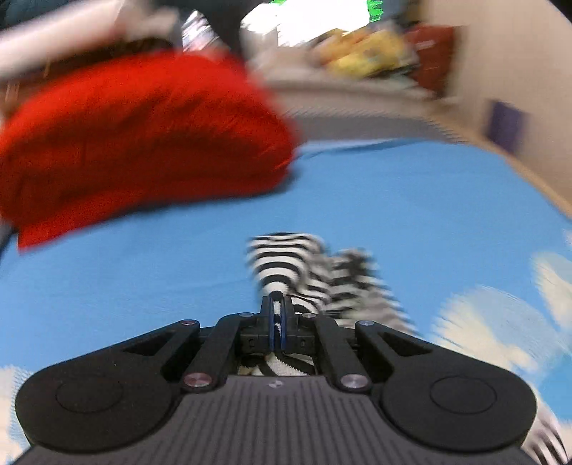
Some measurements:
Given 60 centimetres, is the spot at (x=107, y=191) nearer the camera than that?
yes
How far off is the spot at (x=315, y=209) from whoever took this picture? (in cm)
43.3 centimetres
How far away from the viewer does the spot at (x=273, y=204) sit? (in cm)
43.9 centimetres
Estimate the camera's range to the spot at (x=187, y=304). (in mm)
284 millimetres
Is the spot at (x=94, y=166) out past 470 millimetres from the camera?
no
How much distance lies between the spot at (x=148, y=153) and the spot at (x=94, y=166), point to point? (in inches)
3.3 inches
